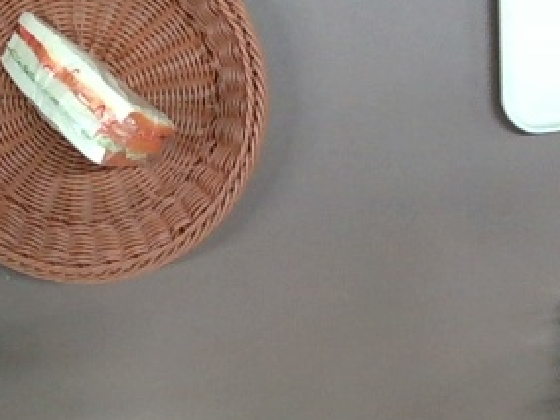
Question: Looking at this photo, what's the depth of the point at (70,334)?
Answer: 68.5 cm

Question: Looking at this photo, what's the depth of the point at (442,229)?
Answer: 71.1 cm

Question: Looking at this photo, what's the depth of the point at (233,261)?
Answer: 69.1 cm

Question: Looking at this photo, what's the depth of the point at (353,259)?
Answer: 70.6 cm

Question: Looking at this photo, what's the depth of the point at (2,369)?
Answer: 68.4 cm

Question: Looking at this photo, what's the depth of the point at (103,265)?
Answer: 62.6 cm

